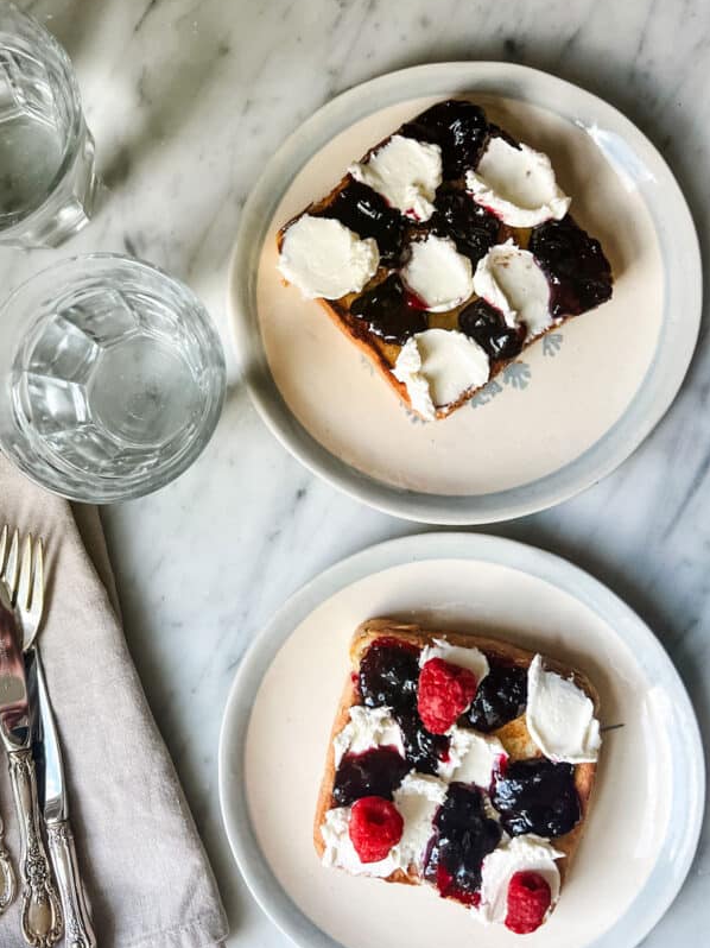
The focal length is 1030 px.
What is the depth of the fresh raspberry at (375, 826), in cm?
44.7
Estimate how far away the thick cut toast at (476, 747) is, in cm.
46.7
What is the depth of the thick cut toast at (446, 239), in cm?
46.2
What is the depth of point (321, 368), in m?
0.476
